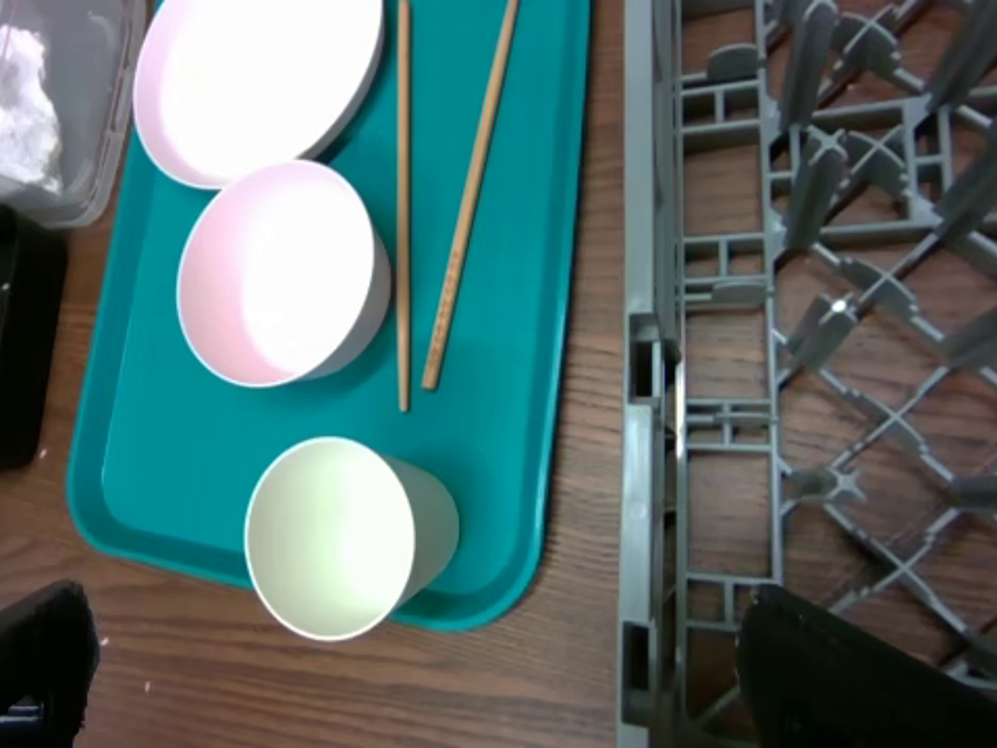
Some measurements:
gripper move to the small white bowl near (256,65) (L/R, U/D, F/B)	10.5 centimeters to the left, 7.1 centimeters up, 40.3 centimeters forward
camera-to-white cup near (352,526) distance	28.4 centimeters
lateral move to align with the white cup near (352,526)	2.7 centimeters to the left
